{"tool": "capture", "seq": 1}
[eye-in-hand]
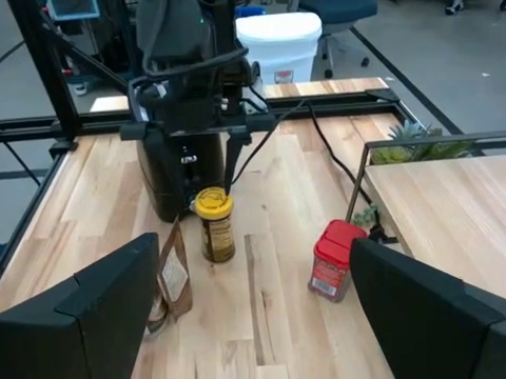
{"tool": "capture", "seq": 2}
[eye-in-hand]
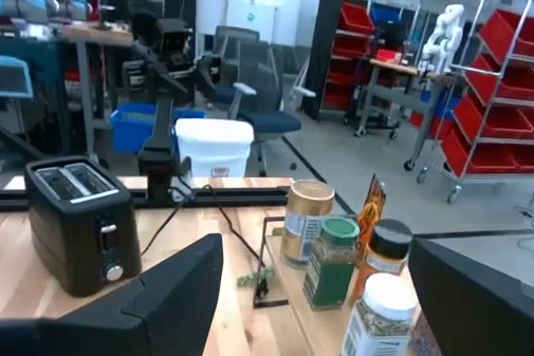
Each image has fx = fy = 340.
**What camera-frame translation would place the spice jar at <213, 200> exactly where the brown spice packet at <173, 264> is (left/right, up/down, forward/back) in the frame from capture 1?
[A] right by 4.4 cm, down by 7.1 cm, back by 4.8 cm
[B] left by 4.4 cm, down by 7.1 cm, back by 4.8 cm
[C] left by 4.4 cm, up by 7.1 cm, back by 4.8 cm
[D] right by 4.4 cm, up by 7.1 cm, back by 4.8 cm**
B

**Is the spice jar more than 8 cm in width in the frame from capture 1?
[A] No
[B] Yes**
A

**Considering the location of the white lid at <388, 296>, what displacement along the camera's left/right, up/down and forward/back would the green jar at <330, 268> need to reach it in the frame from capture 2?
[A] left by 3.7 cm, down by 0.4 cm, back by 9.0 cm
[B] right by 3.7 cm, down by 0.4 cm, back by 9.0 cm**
B

